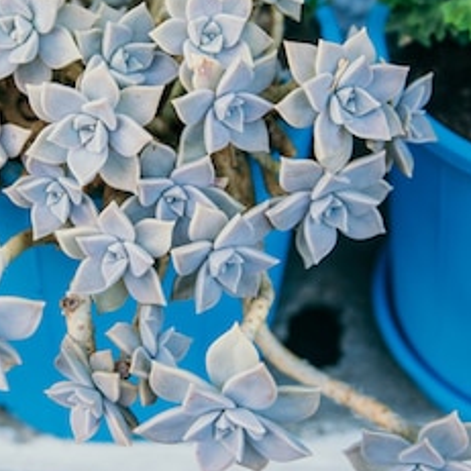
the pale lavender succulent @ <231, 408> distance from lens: 27.9 in
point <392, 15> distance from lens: 36.7 in
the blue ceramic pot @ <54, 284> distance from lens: 33.3 in
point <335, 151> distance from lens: 29.6 in
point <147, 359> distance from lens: 29.0 in
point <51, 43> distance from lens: 30.3 in
